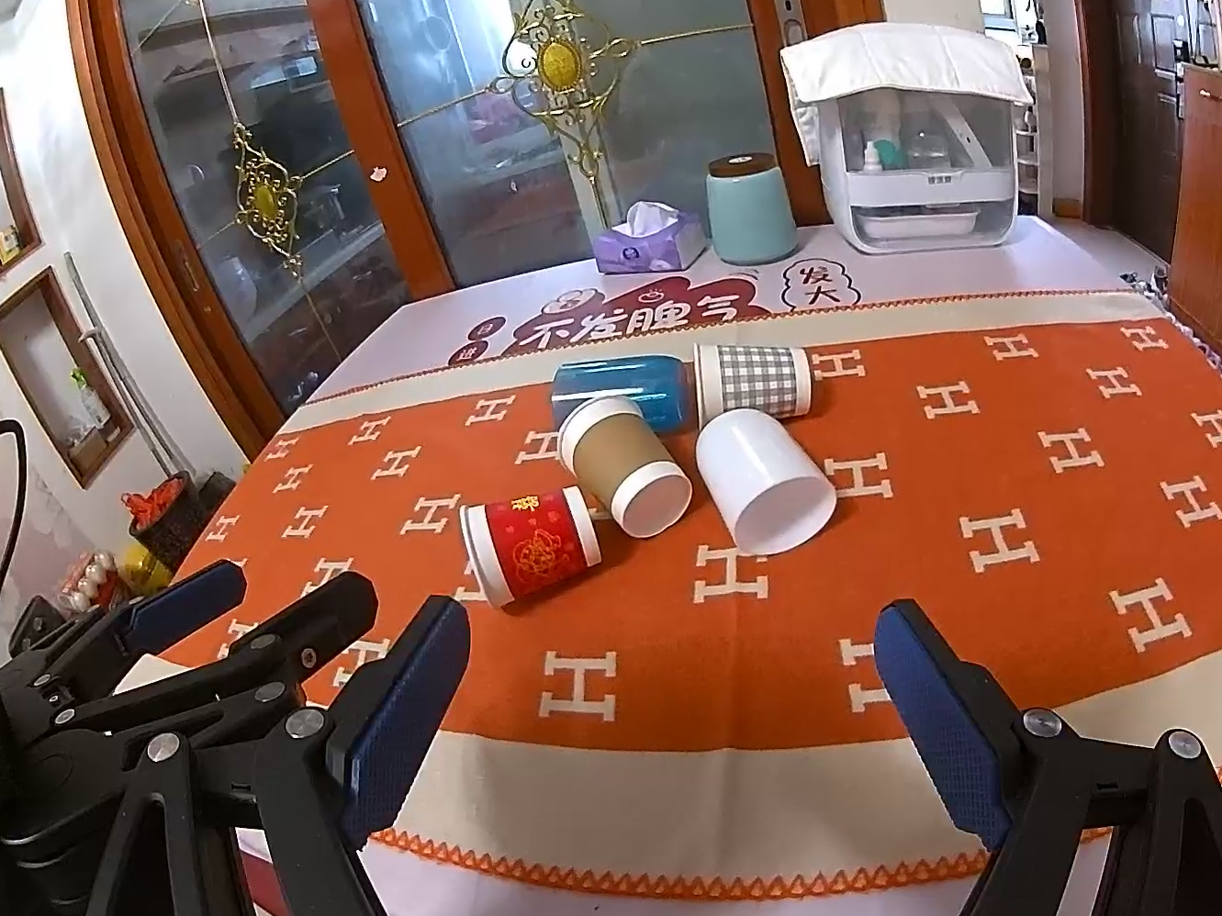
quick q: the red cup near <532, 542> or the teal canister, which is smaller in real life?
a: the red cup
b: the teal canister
a

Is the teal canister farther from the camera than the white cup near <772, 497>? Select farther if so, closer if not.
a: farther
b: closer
a

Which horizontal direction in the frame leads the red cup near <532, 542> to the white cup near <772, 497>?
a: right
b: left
a

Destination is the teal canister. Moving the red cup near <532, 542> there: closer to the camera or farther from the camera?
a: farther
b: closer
a

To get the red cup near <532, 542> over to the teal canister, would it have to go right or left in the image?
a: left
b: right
b

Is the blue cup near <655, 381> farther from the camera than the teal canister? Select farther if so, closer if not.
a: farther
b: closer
b

